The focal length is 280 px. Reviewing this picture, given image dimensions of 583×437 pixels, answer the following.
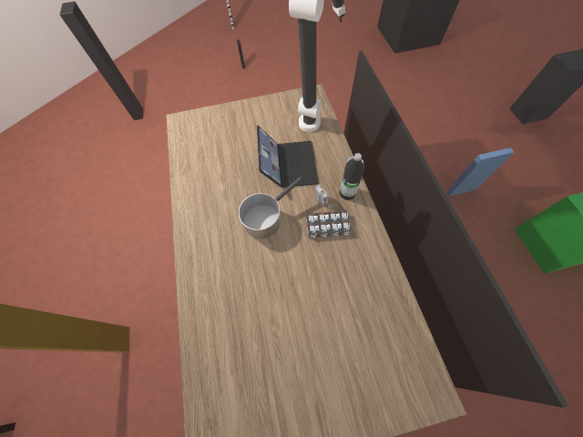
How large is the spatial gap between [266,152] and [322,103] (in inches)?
23.87

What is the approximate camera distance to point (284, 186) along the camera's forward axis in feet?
5.016

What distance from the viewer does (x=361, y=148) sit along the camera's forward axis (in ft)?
6.917

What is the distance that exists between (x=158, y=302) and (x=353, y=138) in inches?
77.26

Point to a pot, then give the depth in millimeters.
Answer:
(262,213), 1467 millimeters

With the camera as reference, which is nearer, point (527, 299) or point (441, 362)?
point (441, 362)

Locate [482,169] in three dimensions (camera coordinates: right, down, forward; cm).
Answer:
(145.9, -37.2, 214.3)

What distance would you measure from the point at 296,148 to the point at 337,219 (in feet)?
1.709

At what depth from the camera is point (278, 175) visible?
5.040ft

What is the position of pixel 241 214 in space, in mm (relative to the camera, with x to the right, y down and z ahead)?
(-248, -20, 1402)

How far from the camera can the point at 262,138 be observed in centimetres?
151.8

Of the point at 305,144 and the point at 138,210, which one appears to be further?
the point at 138,210

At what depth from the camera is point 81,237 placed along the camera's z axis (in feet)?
7.862

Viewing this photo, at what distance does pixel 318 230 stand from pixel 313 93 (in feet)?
2.394

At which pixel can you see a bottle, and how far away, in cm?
(352,177), 130.8 cm

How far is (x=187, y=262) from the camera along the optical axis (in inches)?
53.71

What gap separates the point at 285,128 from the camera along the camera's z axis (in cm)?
173.0

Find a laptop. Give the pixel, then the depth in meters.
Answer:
[286,160], 1.605 meters

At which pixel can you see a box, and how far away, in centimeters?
(328, 224), 138.6 centimeters

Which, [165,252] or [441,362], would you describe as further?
[165,252]

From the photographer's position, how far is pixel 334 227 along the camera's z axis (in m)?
1.378
